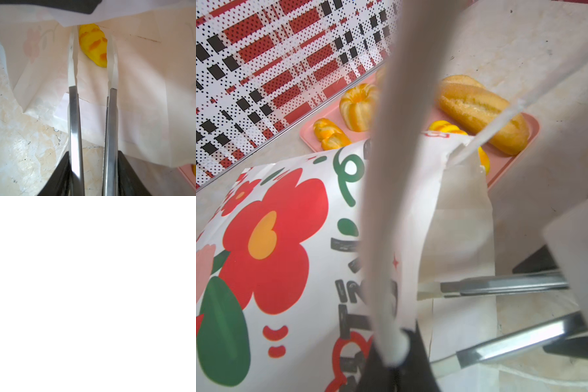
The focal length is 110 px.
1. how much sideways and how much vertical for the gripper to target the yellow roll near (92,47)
right by 0.6 centimeters, up by 7.0 centimeters
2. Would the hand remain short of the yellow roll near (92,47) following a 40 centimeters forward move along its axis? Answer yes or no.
no
